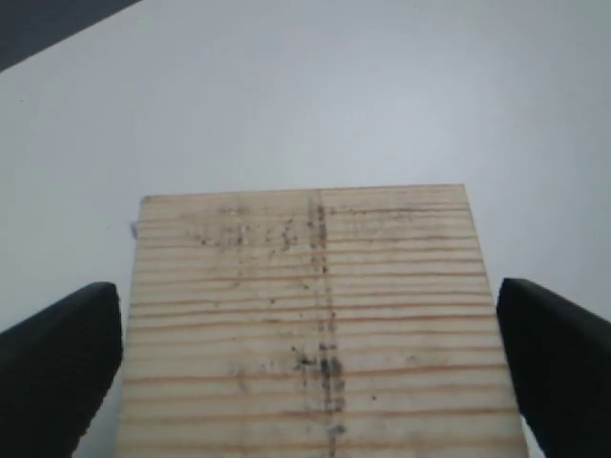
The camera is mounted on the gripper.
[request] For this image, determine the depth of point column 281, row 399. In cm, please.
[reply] Approx. 9.4cm
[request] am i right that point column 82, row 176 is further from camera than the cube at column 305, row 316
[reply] Yes
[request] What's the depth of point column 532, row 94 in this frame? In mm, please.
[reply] Approx. 229mm
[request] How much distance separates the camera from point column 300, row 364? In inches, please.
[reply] Approx. 3.8in
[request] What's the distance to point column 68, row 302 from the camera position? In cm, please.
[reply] Approx. 10.0cm
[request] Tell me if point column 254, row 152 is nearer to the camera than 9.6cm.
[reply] No
